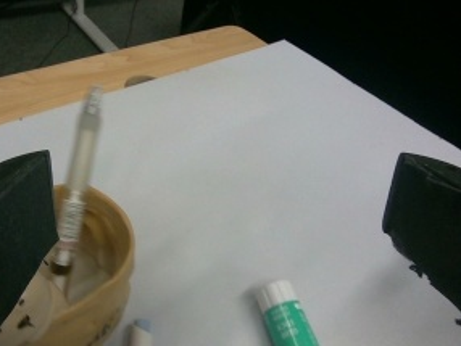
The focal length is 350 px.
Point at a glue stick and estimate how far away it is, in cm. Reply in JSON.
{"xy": [287, 325], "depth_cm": 20.7}
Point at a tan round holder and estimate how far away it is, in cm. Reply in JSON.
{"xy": [83, 325], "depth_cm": 15.2}
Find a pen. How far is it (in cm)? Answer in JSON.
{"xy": [71, 211], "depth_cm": 17.4}
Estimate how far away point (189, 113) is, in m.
0.370
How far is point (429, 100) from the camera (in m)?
0.698
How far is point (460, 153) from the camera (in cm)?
40.8
